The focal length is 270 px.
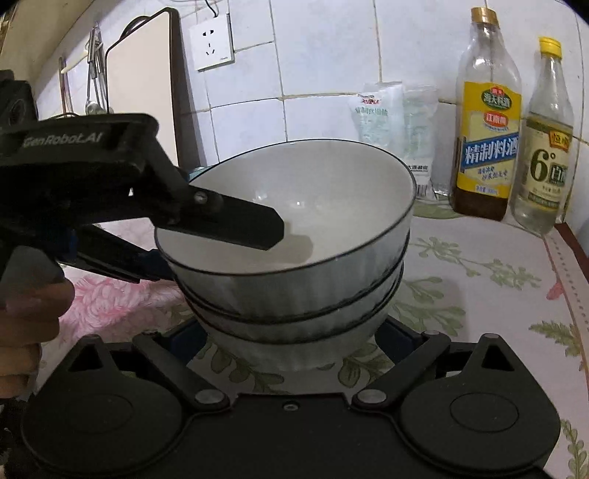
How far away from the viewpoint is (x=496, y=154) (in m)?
0.227

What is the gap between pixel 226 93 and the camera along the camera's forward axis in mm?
408

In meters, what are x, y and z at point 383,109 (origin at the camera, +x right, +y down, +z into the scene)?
(0.117, -0.182, 0.292)

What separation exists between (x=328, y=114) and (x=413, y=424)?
0.399 meters

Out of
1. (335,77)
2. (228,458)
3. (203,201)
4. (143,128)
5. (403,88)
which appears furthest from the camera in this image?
(335,77)

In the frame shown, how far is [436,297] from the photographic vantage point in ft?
0.613

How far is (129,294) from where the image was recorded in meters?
0.227

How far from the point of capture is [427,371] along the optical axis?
6.7 cm

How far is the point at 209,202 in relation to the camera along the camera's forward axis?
97 millimetres

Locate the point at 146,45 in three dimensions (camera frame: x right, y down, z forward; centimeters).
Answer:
(-28.8, -42.4, 37.3)

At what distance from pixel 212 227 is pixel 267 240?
2.6 centimetres

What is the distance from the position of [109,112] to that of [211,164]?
0.342 meters

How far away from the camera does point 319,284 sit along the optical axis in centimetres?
7.4

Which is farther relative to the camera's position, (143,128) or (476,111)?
(476,111)

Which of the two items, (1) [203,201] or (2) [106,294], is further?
(2) [106,294]

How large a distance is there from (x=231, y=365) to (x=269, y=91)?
39.2 cm

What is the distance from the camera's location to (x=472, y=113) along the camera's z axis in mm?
219

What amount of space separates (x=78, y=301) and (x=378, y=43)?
0.473 m

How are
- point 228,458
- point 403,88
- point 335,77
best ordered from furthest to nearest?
point 335,77, point 403,88, point 228,458

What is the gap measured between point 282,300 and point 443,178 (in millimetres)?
355

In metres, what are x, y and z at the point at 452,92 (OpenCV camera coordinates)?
(0.209, -0.210, 0.259)

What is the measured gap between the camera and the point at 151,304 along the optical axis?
0.214m

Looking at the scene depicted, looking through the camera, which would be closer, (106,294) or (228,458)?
(228,458)
